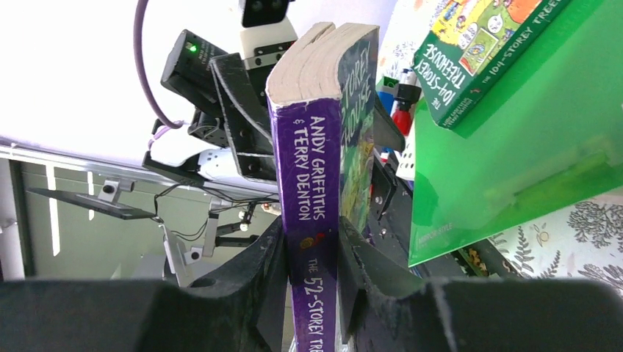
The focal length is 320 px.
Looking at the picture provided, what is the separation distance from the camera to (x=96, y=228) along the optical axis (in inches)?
109.60

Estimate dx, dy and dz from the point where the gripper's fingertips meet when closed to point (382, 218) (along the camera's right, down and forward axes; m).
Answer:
(0.112, 0.046, 0.370)

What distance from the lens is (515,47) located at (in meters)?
0.29

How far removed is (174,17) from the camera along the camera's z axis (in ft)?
2.33

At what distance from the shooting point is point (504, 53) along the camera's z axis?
29.3 cm

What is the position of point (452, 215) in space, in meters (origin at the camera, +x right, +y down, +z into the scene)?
(0.135, 0.036, 0.310)

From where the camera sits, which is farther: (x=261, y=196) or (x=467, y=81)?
(x=261, y=196)

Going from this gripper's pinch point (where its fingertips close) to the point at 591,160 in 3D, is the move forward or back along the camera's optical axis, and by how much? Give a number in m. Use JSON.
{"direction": "forward", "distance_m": 0.051}

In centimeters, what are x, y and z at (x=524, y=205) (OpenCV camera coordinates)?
(15.6, 1.9, 23.3)

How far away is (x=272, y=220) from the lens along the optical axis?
159.4 cm

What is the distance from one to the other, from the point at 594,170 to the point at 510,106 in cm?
11.5

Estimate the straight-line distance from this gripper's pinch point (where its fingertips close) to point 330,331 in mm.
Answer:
56

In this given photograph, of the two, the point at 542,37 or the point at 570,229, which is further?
the point at 542,37

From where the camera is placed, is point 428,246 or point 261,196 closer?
point 428,246

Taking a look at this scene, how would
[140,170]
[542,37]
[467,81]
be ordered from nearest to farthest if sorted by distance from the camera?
[542,37], [467,81], [140,170]

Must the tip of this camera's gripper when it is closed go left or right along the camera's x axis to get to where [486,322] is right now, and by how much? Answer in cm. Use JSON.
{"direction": "right", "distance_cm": 1.7}

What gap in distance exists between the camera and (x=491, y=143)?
11.87 inches

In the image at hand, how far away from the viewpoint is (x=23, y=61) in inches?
27.17

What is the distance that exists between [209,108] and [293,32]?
12.8cm

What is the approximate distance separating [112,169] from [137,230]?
2.32 meters

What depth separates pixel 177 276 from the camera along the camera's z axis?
744 millimetres

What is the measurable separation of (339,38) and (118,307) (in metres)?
0.12

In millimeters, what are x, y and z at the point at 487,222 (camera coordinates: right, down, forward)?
(143, 36, 261)

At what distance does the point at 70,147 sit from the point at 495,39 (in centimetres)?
94.7

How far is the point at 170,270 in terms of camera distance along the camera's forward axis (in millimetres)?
749

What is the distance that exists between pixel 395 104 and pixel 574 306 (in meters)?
0.52

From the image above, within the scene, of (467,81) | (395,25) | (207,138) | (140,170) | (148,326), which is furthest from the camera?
(140,170)
